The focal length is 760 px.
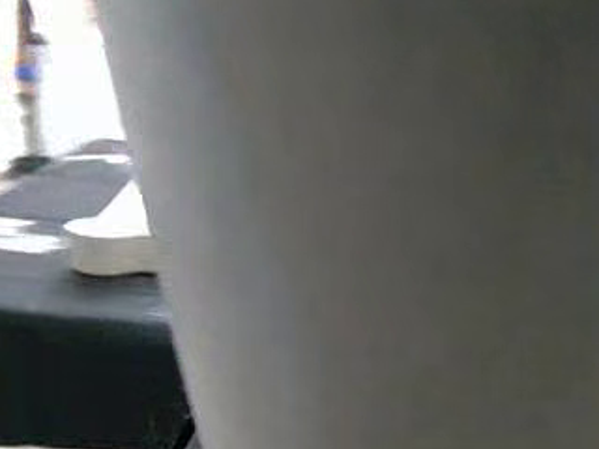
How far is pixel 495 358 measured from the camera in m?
0.063

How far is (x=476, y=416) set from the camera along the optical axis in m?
0.065

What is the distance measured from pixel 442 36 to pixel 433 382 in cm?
2.9

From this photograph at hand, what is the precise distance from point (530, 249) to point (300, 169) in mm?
20

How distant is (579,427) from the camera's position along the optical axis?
2.54 inches

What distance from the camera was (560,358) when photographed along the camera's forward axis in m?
0.062

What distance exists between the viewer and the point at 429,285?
0.061m

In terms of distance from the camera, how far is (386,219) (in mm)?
61

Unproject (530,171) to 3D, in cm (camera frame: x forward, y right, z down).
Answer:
(5.8, 1.8, -0.4)

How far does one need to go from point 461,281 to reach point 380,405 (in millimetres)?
15

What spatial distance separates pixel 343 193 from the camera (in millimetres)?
62

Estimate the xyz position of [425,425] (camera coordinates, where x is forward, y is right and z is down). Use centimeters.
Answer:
(6.7, 1.1, 1.8)

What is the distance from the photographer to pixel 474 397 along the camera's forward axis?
65mm

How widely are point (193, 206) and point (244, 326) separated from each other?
12 millimetres

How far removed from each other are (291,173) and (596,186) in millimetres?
24

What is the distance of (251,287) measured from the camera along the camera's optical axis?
7.0cm

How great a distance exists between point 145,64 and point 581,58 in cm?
3.6

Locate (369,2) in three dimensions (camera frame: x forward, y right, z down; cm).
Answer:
(5.8, 0.5, -1.6)
